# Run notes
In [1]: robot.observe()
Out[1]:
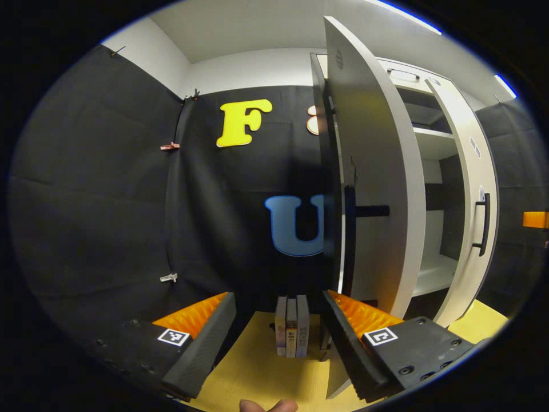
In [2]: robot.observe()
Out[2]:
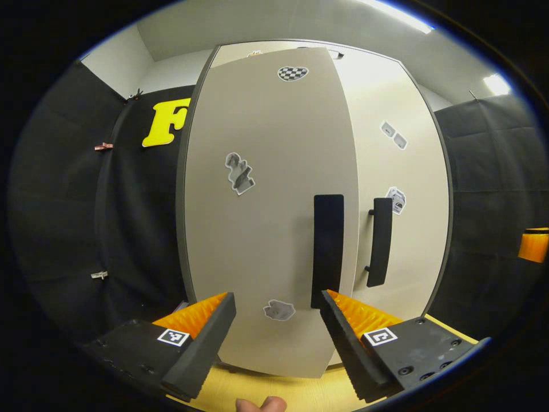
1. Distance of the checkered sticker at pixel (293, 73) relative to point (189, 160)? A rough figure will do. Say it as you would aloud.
two hundred nineteen millimetres
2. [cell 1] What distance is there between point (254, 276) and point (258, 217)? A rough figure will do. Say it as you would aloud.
three hundred four millimetres
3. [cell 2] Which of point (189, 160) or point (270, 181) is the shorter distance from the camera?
point (270, 181)
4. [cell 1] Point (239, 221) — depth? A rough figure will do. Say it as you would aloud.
seven hundred eighty-six millimetres
